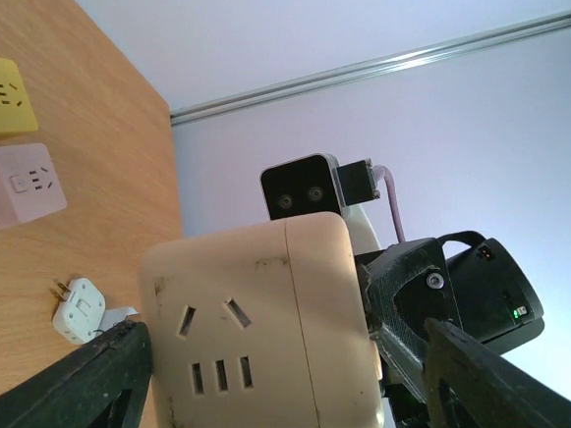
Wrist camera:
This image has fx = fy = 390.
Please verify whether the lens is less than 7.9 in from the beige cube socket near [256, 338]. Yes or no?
Yes.
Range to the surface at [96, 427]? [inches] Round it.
Around 3 in.
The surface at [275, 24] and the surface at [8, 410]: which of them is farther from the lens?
The surface at [275, 24].
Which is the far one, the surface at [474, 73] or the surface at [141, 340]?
The surface at [474, 73].
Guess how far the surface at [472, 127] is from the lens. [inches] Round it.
Around 32 in.
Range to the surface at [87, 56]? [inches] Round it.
Around 23 in.
